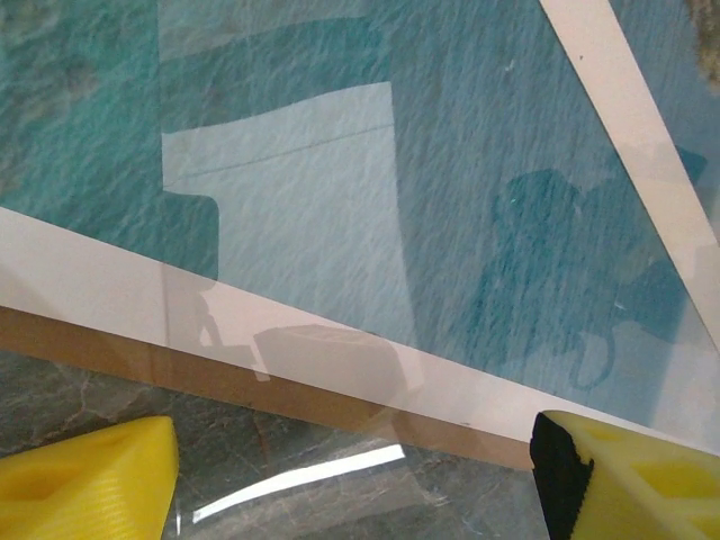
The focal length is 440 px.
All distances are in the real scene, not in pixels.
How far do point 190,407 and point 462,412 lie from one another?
0.07m

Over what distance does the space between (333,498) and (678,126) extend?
0.17 metres

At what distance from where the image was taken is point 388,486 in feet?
0.38

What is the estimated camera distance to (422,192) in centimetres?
11.2

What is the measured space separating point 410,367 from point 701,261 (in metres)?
0.13

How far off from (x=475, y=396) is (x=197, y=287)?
0.265 feet

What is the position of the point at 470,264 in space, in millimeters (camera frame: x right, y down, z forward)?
(32, -2, 120)

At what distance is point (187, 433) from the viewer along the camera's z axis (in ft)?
0.31

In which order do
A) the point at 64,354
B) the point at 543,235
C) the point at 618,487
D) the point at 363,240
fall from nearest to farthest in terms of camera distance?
the point at 618,487
the point at 64,354
the point at 363,240
the point at 543,235

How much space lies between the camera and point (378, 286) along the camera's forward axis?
10.9 centimetres

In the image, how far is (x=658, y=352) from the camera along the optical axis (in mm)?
159

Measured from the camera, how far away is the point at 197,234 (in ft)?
0.30

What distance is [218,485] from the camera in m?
0.10

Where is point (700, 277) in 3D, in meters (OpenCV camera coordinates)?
(0.132, 0.002, 0.167)

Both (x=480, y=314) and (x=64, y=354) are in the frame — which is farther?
(x=480, y=314)

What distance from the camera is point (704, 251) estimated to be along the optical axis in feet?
0.55

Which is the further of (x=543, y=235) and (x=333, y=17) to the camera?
(x=543, y=235)

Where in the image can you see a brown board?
(282, 392)
